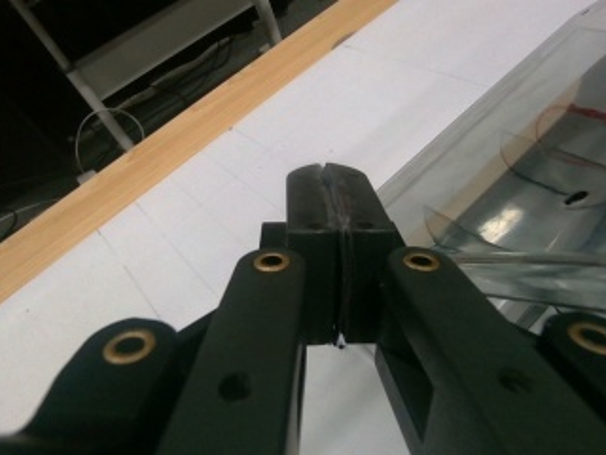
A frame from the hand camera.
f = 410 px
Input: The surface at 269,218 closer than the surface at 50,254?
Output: yes
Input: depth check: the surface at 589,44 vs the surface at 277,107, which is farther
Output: the surface at 277,107
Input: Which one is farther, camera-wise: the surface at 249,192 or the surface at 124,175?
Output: the surface at 124,175
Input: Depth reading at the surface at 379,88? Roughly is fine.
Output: 0.29 meters
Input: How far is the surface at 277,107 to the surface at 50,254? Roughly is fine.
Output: 0.21 meters
